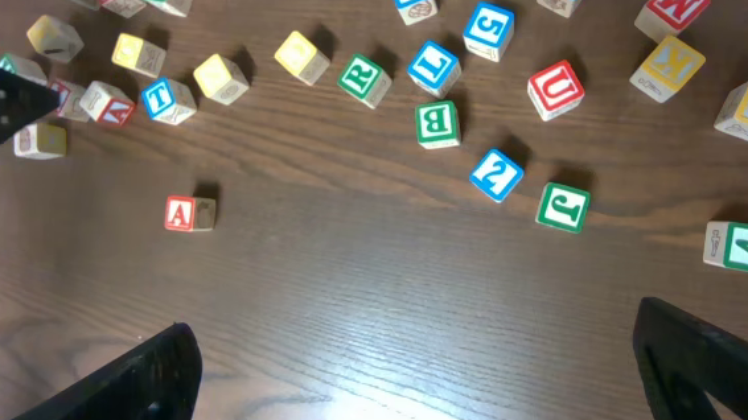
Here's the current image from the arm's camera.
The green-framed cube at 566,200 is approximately 1.2 in in width.
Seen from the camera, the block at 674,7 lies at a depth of 11.5 in.
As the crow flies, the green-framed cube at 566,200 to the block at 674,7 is 6.0 in.
